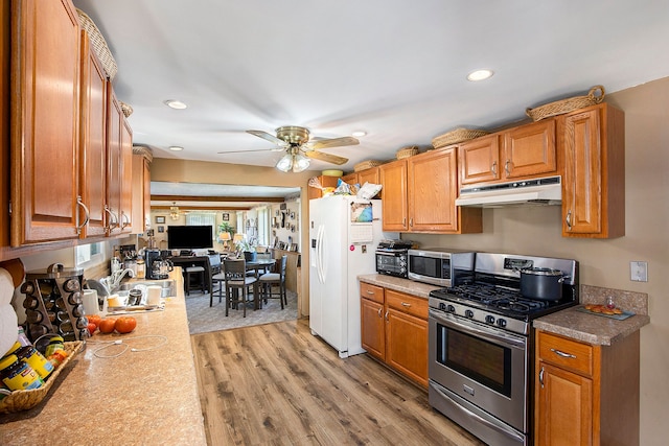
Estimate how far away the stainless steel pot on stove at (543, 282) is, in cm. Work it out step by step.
Edges: (519, 278), (567, 277)
Physical size ≈ 32.9 cm
Size in pixels = √((567 - 519)² + (278 - 277)²) = 48 px
Focal length ≈ 330 px
Depth = focal length · physical size / size in pixels = 330 · 32.9 / 48 = 226.2 cm
